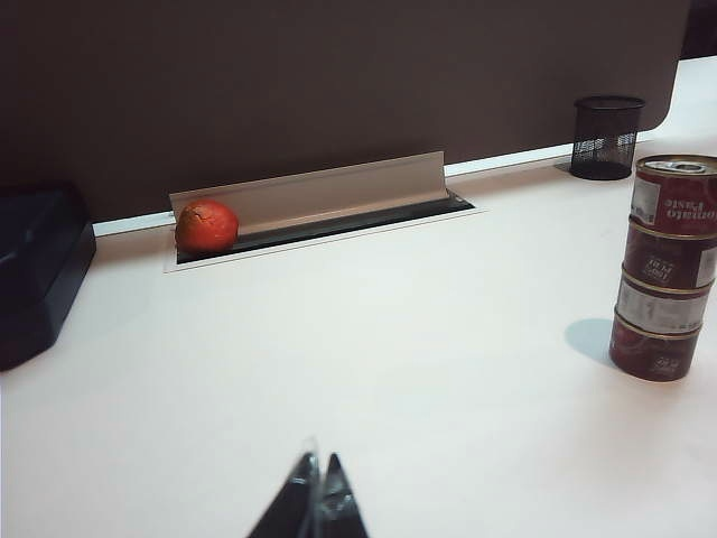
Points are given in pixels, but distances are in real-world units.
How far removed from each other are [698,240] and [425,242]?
307 mm

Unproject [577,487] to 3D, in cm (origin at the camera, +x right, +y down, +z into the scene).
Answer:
(11.4, 11.8, 28.0)

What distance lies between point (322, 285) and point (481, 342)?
0.583 feet

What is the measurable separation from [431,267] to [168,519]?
330 millimetres

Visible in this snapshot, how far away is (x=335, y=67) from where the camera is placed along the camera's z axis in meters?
0.648

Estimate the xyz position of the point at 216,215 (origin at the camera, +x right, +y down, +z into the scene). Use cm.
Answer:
(-17.6, -6.4, 59.4)

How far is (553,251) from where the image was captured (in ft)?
1.747

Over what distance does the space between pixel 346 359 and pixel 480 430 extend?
120 mm

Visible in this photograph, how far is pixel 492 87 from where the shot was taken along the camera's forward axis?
723mm

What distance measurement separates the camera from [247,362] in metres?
0.405

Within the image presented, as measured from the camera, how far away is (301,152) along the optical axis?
686 mm

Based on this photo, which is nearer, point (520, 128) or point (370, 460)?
point (370, 460)

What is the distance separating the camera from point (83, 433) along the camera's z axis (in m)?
0.350

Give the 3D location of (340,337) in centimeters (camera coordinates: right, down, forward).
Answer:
(-2.3, 5.7, 42.5)

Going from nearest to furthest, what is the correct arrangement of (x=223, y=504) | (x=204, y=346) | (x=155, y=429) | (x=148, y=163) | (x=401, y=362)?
(x=223, y=504) → (x=155, y=429) → (x=401, y=362) → (x=204, y=346) → (x=148, y=163)

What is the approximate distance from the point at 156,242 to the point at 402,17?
0.422 metres

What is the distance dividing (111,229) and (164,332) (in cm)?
30.3

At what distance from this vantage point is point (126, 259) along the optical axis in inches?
23.93

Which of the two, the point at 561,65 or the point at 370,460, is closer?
the point at 370,460

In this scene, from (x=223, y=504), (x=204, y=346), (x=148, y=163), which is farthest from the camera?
(x=148, y=163)

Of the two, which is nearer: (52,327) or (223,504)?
(223,504)

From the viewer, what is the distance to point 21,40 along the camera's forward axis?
0.542m

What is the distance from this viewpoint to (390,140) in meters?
0.714
